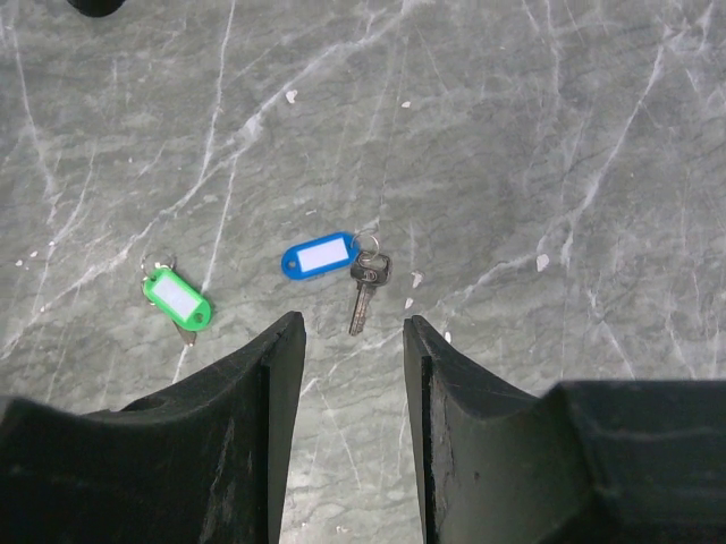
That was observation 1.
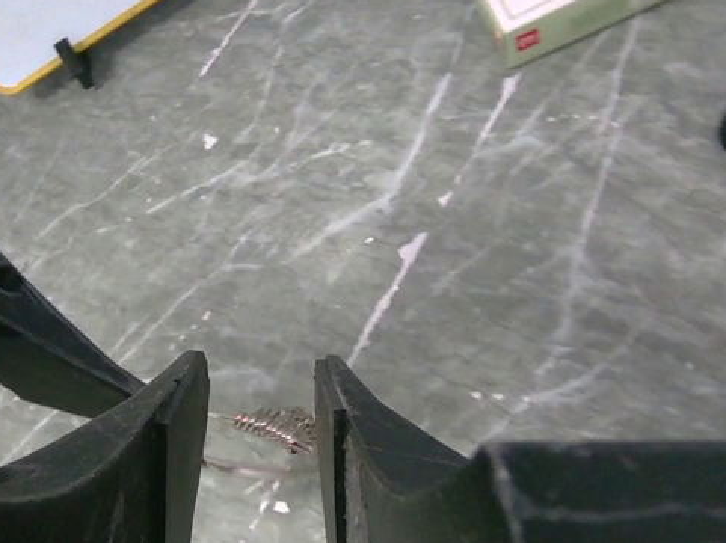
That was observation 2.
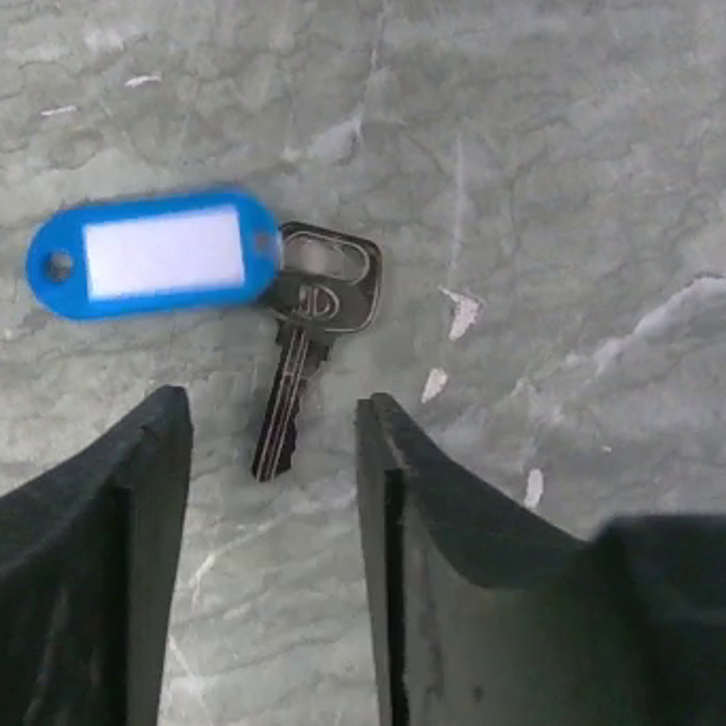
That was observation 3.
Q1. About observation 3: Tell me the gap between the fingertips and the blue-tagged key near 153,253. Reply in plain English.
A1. The distance separating the blue-tagged key near 153,253 from the fingertips is 39 mm.

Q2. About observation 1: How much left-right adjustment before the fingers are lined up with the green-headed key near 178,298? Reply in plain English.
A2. Laterally, the green-headed key near 178,298 lies away from the gripper tips by 116 mm left.

